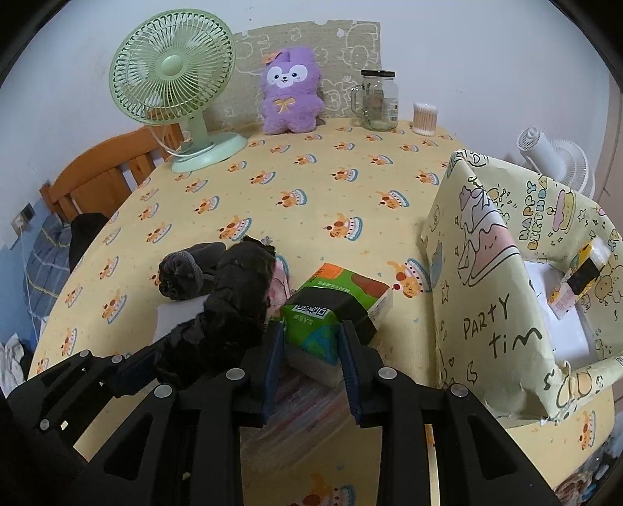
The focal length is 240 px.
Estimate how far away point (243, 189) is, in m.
0.31
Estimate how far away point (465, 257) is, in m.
0.10
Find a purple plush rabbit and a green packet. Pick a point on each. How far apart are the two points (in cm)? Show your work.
Purple plush rabbit: at (293, 104), depth ≈ 41.3 cm
Green packet: at (336, 296), depth ≈ 13.4 cm
Gap across the image ≈ 35.8 cm
Depth gap = 41.3 − 13.4 = 27.9 cm
Total distance = √(gap across the image² + depth gap²) = √(35.8² + 27.9²) = 45.4 cm
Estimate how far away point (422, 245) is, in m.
0.21
